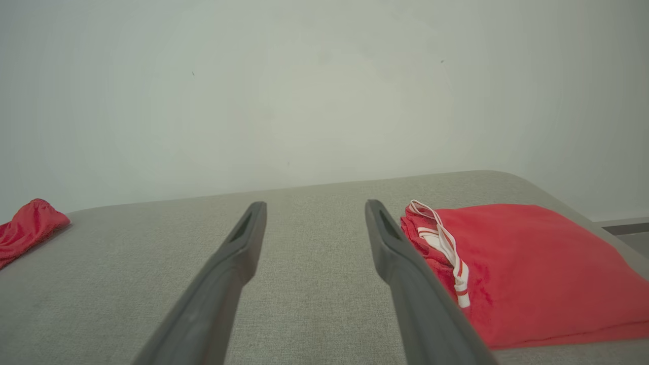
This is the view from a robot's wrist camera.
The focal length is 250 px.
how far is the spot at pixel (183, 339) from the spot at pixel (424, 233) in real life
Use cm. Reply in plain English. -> Taking depth into account, the spot at pixel (424, 233) and the spot at pixel (183, 339) are 28.3 centimeters apart.
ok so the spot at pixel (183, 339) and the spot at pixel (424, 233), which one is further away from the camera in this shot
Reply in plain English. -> Between the spot at pixel (183, 339) and the spot at pixel (424, 233), the one lying at greater depth is the spot at pixel (424, 233).
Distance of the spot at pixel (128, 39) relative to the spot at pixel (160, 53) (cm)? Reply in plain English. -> The distance of the spot at pixel (160, 53) from the spot at pixel (128, 39) is about 8.1 centimeters.
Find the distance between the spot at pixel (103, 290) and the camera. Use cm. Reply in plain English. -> Measured from the camera, the spot at pixel (103, 290) is 29.5 centimeters away.
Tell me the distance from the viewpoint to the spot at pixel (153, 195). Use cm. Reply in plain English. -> In camera coordinates, the spot at pixel (153, 195) has a depth of 73.3 centimeters.
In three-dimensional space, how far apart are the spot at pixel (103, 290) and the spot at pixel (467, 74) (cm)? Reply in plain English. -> From the spot at pixel (103, 290) to the spot at pixel (467, 74) it is 75.8 centimeters.
